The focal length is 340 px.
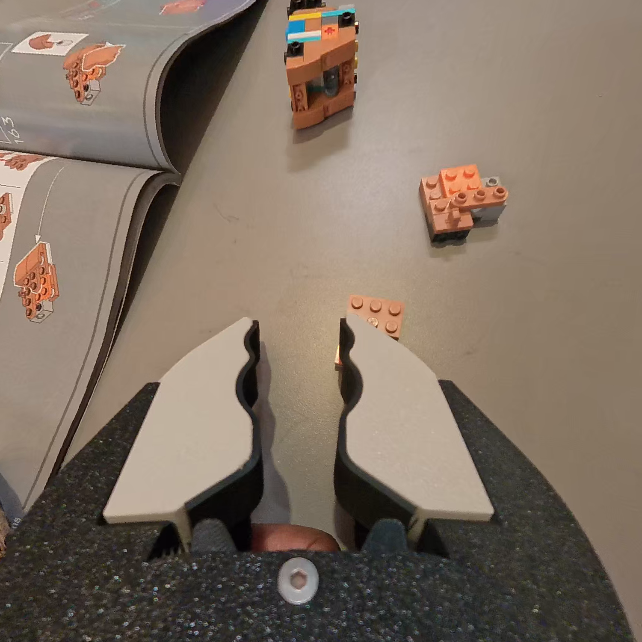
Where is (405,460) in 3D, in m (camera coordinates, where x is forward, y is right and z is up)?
(0.071, 0.017, -0.029)

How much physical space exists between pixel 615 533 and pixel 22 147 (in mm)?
331

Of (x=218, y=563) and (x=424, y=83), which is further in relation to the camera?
(x=424, y=83)

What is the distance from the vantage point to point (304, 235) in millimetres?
175

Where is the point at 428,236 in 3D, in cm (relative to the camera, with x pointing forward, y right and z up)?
(17.0, 5.0, 3.9)

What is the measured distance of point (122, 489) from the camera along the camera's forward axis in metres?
0.062

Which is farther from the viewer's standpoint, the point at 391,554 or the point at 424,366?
the point at 424,366

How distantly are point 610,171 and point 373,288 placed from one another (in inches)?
4.91

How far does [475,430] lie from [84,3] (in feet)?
1.151

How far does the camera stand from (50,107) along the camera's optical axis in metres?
0.175

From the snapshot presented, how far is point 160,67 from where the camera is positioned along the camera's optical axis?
0.164 metres

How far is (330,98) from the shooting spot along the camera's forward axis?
0.632ft

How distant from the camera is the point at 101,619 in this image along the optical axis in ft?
0.135

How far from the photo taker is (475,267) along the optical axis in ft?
0.534

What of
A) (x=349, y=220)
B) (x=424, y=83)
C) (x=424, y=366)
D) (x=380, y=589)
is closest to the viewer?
(x=380, y=589)

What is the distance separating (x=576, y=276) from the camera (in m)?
0.158

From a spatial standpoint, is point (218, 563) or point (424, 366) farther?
point (424, 366)

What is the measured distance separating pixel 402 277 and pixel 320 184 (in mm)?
67

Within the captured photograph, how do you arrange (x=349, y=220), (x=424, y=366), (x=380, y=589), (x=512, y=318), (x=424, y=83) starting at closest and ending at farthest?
(x=380, y=589), (x=424, y=366), (x=512, y=318), (x=349, y=220), (x=424, y=83)

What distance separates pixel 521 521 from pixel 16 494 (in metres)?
0.184

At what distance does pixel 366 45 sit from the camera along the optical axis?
22.0 cm

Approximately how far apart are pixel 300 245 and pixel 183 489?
131mm

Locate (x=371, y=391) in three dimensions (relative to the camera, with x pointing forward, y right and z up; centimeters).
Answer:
(8.9, 1.3, -1.9)
